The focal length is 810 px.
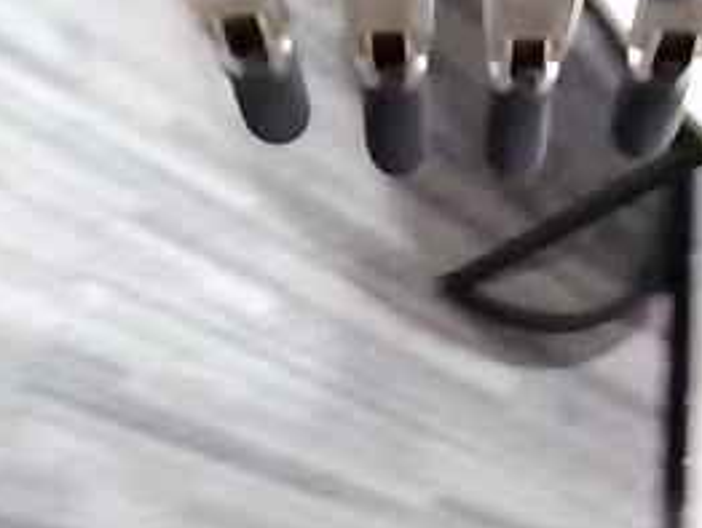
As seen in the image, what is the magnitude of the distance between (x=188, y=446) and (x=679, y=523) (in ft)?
2.541

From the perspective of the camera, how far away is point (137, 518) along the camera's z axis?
93.4 centimetres

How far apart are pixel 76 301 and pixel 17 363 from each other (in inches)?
3.64

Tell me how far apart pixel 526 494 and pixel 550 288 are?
0.338 m

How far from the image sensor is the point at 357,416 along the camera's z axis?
109.2 centimetres

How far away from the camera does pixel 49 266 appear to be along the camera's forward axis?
0.976 metres

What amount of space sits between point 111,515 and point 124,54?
561mm

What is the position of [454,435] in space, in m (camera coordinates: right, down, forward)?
(0.149, 0.248, 1.143)

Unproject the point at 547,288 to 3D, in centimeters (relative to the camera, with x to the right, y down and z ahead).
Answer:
(32.1, 3.9, 128.7)

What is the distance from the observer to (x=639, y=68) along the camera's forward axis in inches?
6.23

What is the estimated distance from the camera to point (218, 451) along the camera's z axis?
0.999m

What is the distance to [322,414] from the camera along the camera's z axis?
3.516ft

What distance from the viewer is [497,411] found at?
1.183 m

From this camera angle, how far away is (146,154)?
107.0 centimetres

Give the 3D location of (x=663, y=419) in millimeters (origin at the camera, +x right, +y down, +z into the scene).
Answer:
(534, 265, 1308)

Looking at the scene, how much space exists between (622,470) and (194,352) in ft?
2.312

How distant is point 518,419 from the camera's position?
1.195 meters

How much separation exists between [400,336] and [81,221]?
1.403ft
